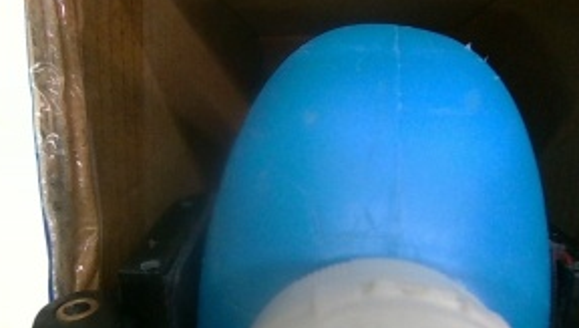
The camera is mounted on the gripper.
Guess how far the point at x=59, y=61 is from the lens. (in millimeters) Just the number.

70

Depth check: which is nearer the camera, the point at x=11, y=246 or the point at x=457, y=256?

point at x=457, y=256

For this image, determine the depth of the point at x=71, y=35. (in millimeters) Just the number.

71

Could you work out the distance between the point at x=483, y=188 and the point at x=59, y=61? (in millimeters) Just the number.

70

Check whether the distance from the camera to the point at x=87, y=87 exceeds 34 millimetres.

yes

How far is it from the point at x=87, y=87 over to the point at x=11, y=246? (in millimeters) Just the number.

261

